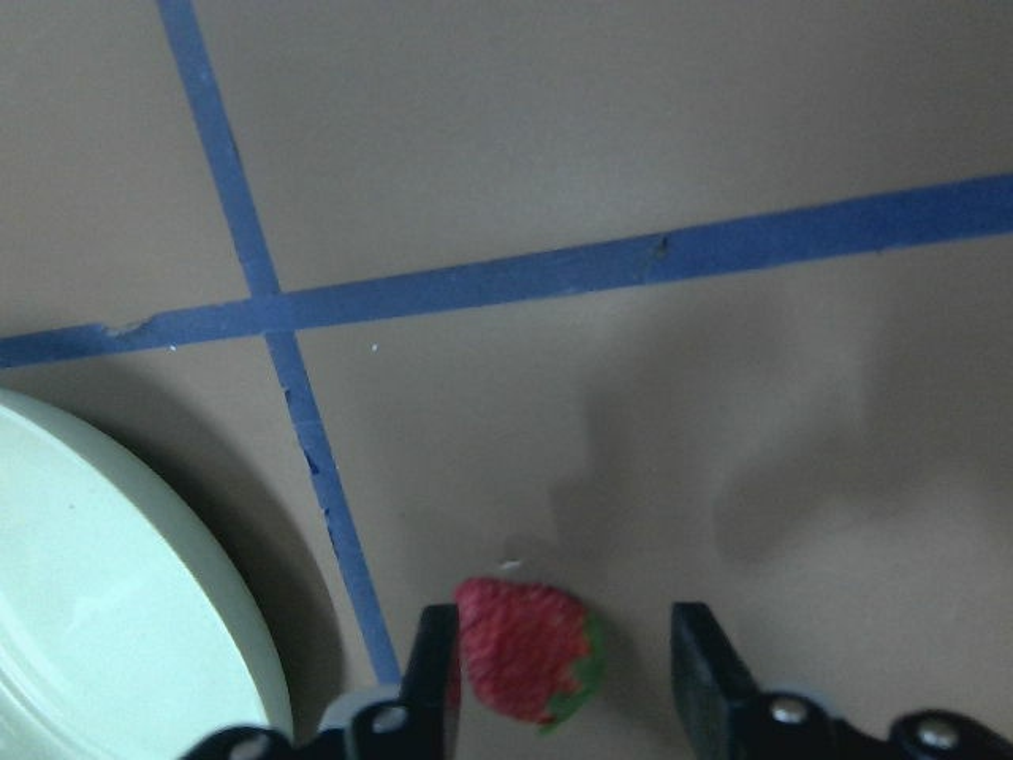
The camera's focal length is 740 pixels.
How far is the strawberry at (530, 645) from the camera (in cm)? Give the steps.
True size: about 3.3 cm
Opposite edges: (526, 582), (536, 723)
Apparent size = sqrt((536 - 526)^2 + (723 - 582)^2) = 141 px
Distance from the camera = focal length * true size / apparent size = 740 * 3.3 / 141 = 17.3 cm
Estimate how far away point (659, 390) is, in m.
0.154
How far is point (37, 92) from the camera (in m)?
0.189
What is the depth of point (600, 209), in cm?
14.5
